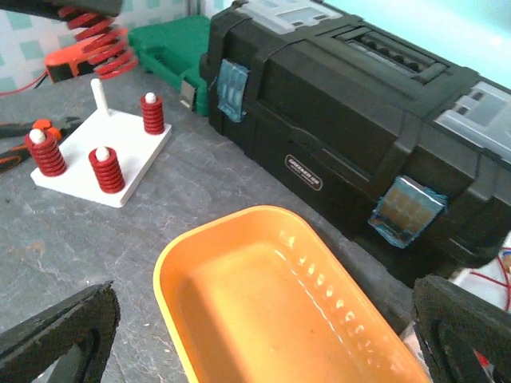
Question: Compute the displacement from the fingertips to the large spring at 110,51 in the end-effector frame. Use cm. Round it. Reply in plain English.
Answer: 10 centimetres to the left, 6 centimetres up and 15 centimetres forward in the gripper frame.

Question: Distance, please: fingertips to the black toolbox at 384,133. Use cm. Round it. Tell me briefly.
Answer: 24 centimetres from the fingertips.

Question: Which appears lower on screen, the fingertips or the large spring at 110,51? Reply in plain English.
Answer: The fingertips are lower in the photo.

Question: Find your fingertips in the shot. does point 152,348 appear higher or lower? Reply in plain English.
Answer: Point 152,348 is lower in the shot.

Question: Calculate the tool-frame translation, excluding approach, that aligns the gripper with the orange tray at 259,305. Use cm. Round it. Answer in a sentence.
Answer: That's 0 centimetres to the right and 18 centimetres down.

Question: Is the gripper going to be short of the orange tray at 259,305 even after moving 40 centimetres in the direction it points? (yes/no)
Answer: No.

